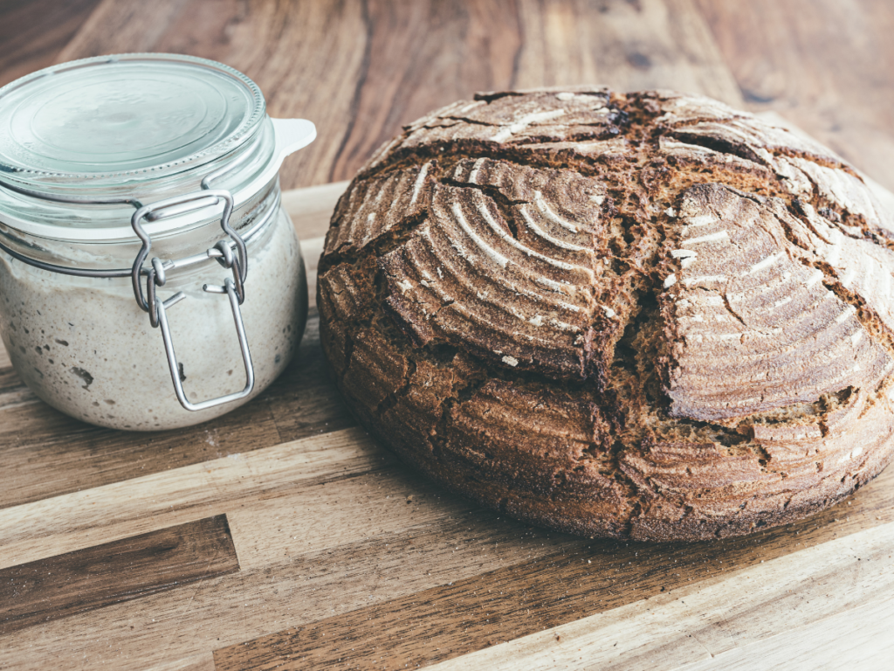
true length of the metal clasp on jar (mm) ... 68
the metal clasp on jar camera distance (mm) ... 340
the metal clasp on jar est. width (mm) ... 36
